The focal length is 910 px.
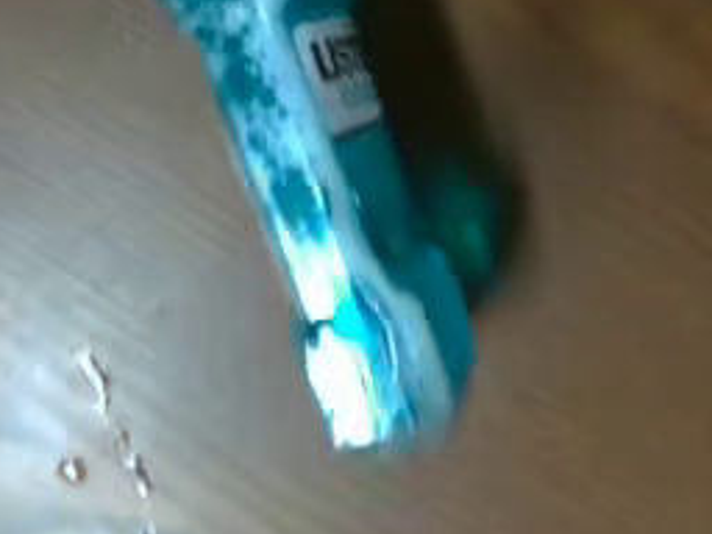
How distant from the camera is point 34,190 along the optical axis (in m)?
0.262

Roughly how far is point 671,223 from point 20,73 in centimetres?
19.2

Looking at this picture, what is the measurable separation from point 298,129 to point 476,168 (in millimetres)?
82

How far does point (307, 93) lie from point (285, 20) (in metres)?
0.016

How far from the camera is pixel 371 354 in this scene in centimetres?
19.7

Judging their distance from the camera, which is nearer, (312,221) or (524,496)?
(312,221)

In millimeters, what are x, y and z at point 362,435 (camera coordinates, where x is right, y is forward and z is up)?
(1, 202, -37)

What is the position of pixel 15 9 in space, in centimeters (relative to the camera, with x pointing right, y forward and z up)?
(-9.7, 25.1, 7.3)

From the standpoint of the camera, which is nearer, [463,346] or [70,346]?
[463,346]

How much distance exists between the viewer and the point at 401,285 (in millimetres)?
202

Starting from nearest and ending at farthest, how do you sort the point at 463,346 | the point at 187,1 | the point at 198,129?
the point at 187,1 < the point at 463,346 < the point at 198,129

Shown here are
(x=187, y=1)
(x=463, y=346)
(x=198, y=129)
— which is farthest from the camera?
(x=198, y=129)

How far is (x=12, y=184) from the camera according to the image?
261 millimetres

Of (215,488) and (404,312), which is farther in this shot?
(215,488)

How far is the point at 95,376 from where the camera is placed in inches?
10.74

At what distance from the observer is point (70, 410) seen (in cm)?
27.5

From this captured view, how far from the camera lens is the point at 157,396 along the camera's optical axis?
0.898 feet

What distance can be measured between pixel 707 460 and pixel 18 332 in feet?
0.693

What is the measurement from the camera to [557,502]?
279mm

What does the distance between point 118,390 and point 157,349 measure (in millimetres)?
18

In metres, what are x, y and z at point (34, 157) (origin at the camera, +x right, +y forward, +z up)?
(-0.094, 0.260, 0.032)

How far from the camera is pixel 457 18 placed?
9.87 inches
